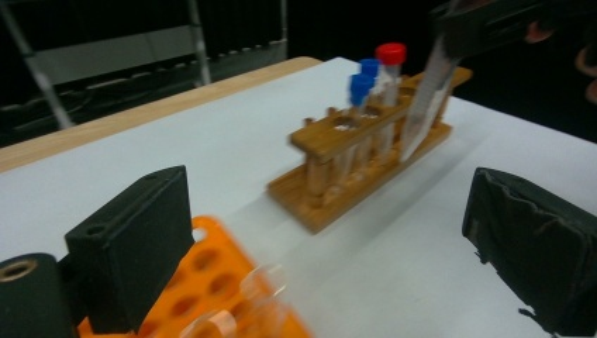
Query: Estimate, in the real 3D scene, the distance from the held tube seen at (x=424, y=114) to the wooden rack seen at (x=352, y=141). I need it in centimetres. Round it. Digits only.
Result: 5
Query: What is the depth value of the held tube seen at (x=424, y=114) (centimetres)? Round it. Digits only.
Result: 20
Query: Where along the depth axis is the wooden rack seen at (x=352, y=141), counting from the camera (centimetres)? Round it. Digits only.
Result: 23
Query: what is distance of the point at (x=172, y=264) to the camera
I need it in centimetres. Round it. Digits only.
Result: 8
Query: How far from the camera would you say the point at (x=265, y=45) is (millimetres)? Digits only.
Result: 2575
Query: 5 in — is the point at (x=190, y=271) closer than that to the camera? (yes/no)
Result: No
